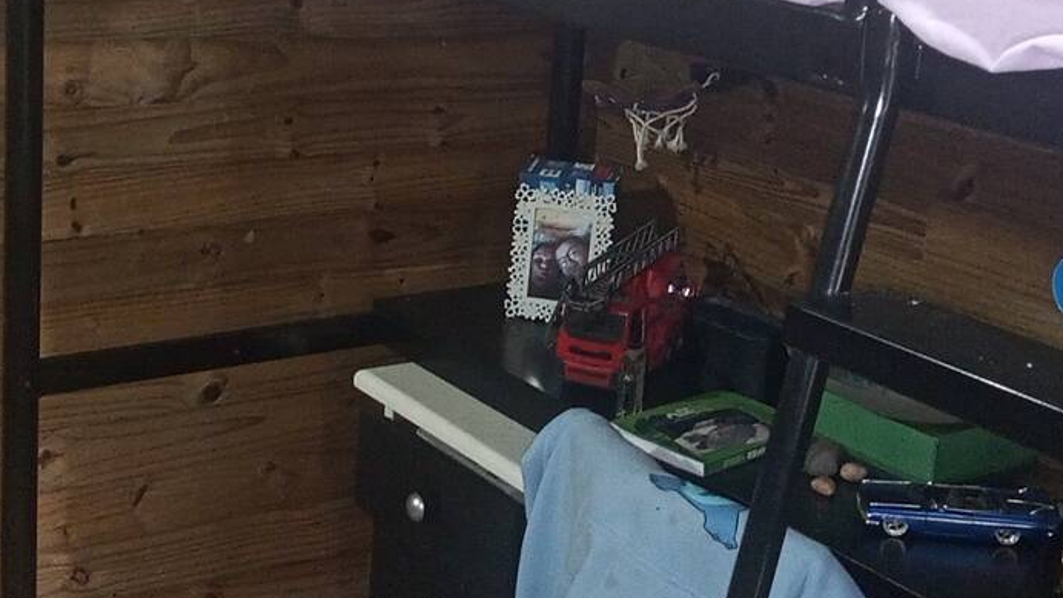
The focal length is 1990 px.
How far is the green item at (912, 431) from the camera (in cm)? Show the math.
Edges: (825, 386), (1027, 470)
Actual size ≈ 27.9 cm
Apparent size = √((1027 − 825)² + (470 − 386)²) = 219 px
Distance from the camera = focal length × actual size ÷ apparent size = 1990 × 27.9 ÷ 219 = 253.5 cm
